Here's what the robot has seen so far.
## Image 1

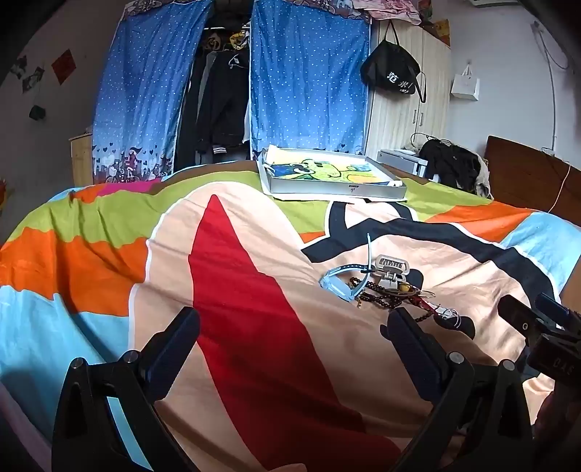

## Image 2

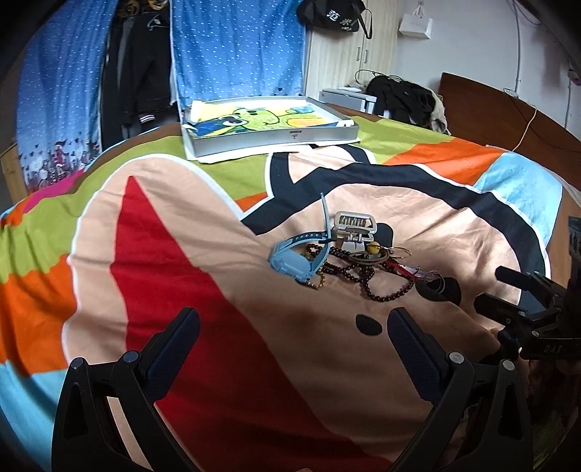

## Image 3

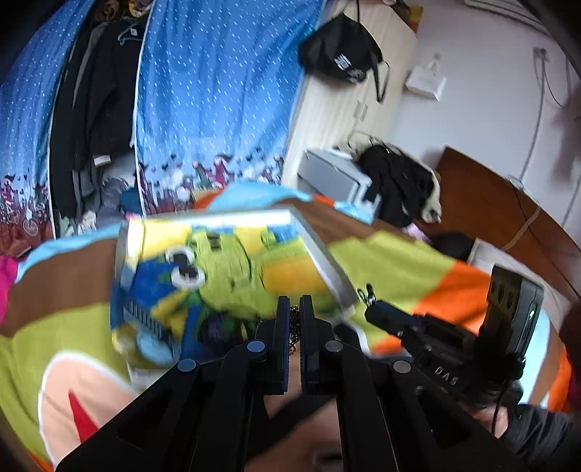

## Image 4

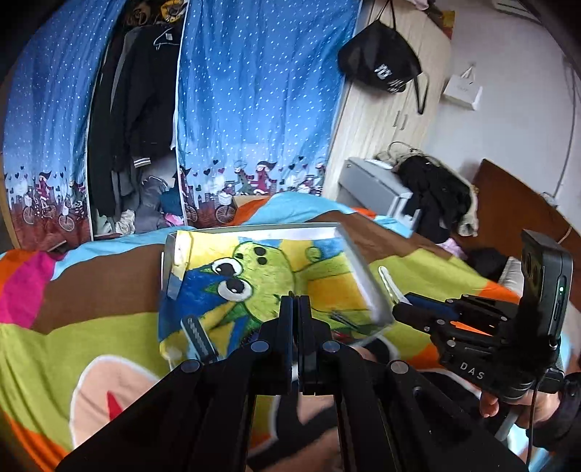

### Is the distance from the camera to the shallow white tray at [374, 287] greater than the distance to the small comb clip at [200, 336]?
yes

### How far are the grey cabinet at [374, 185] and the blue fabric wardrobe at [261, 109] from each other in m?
0.543

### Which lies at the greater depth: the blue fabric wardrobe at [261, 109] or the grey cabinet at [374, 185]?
grey cabinet

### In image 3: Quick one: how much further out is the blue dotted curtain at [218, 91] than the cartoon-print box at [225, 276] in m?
0.318

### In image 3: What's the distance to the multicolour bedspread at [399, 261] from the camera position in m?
0.506

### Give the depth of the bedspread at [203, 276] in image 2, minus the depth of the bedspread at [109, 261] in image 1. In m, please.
-0.062

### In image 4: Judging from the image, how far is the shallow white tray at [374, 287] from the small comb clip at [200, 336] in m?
0.310

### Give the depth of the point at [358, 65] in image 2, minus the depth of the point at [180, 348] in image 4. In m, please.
0.761

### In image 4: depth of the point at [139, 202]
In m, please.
0.944

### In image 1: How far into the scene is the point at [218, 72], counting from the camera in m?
0.856

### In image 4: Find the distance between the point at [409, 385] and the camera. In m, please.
0.055

